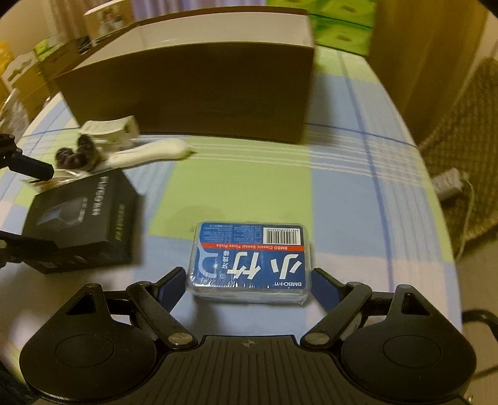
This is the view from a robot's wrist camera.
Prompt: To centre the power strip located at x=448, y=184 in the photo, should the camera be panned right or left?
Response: Right.

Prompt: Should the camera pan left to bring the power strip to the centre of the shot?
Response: No.

